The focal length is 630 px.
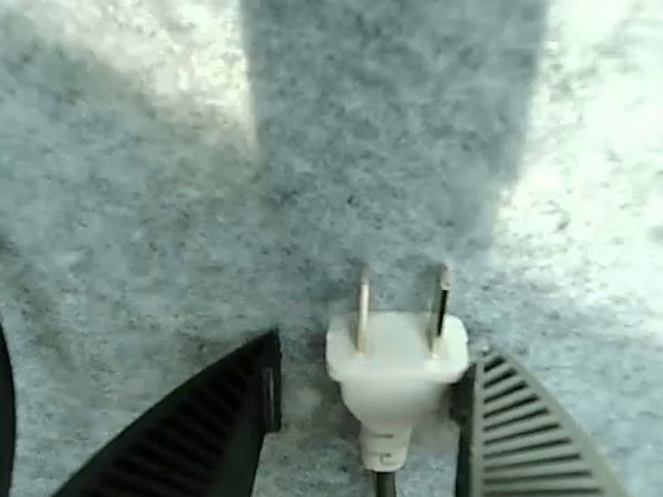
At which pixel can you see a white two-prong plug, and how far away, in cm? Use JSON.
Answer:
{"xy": [396, 363], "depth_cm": 11.7}

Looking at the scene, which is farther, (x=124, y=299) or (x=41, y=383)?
(x=41, y=383)

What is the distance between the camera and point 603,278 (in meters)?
0.12

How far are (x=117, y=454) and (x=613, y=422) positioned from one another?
4.20 inches

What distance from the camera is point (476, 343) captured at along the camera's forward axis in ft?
0.42

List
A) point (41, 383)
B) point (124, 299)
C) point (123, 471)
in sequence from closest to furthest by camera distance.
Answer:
point (123, 471) < point (124, 299) < point (41, 383)

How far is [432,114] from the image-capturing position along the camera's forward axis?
0.330 ft

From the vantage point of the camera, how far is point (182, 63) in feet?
0.33

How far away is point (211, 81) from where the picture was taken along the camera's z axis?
0.330ft

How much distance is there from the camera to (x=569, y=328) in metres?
0.12

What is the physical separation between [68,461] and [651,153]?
16.2 cm

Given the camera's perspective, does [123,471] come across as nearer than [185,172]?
Yes

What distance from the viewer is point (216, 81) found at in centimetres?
10.0

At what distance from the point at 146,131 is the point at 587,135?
0.236ft

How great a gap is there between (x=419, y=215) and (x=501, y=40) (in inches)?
1.28

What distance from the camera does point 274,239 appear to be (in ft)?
0.39

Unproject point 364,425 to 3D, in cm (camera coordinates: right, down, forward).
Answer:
(0.7, 3.6, 12.7)

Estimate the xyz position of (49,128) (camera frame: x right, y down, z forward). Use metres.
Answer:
(-0.049, -0.021, 0.108)
